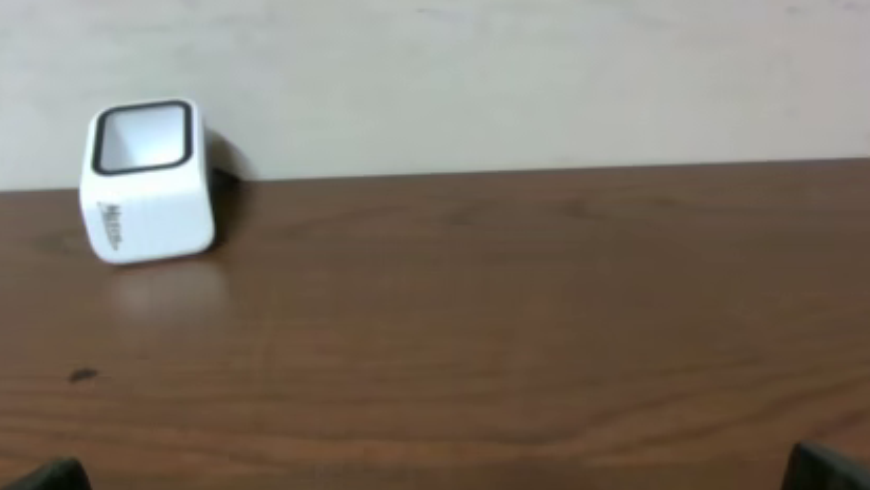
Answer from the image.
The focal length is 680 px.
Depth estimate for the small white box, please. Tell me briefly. 471 mm from the camera.
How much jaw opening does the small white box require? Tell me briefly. I'd put it at 85 mm.
